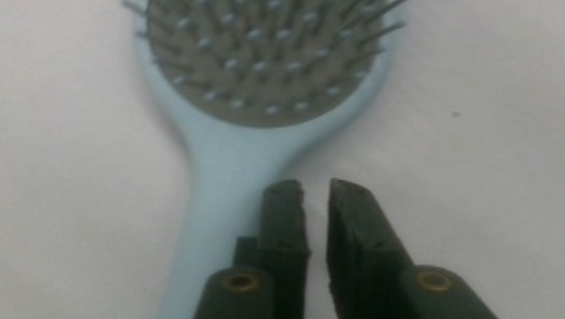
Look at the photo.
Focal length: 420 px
(1) need distance the hairbrush @ [273, 60] to the point at [420, 89]
I need it in mm. No need to be exact. Reply in plain English.
Solution: They're about 63mm apart.
(2) Along the viewing direction, how far away is the hairbrush @ [273, 60] (mm)? No need to be exact. Reply in plain English.
Solution: It's 105mm away.
(3) Work out how far the point at [562, 64] is from the camera's viewpoint. I need it in mm. No need to be exact. Reply in plain English.
Solution: 148mm.
(4) Report the depth value at the point at [18, 287]. I need it in mm. No need to be exact. Reply in plain English.
Solution: Roughly 129mm.
(5) How far is the point at [287, 285] from where the picture was taken (mm)? No need to be exact. Reply in plain English.
Solution: About 77mm.
(6) What's the distance between the point at [18, 287] and the point at [562, 64] (mm)? No need to be exact. Reply in plain English.
Solution: The distance is about 196mm.
